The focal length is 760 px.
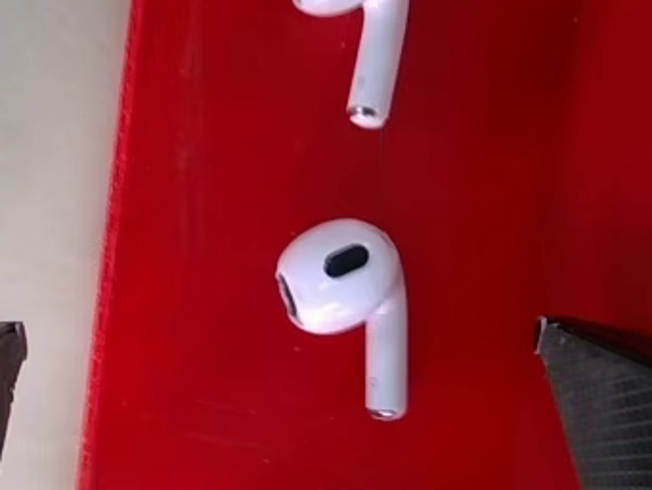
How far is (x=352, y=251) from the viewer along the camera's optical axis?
0.453 feet

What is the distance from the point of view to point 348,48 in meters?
0.16

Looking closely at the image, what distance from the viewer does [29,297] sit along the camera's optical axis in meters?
0.15

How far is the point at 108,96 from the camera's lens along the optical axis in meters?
0.15

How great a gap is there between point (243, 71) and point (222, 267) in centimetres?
4.0

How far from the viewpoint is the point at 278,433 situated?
15.4 cm

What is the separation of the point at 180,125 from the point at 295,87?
2.5 cm

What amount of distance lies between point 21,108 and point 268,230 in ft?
0.19

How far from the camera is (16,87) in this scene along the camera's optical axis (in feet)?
0.50

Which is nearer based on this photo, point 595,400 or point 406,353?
point 595,400

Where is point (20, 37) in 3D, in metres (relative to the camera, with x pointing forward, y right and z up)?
(0.152, -0.064, 0.043)

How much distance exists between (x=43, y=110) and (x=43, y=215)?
0.072ft

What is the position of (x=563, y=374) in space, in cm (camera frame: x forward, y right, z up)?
(10.1, 3.1, -1.7)

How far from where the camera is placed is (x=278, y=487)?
153 millimetres

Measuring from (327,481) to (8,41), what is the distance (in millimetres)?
113

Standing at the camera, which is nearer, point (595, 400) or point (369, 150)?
point (595, 400)

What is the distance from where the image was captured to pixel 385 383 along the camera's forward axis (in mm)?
148

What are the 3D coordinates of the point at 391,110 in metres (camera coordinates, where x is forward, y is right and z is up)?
(0.159, 0.013, 0.028)

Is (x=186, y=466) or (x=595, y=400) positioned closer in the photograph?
(x=595, y=400)

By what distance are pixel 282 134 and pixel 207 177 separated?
1.8cm

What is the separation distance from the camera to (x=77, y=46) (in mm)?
154
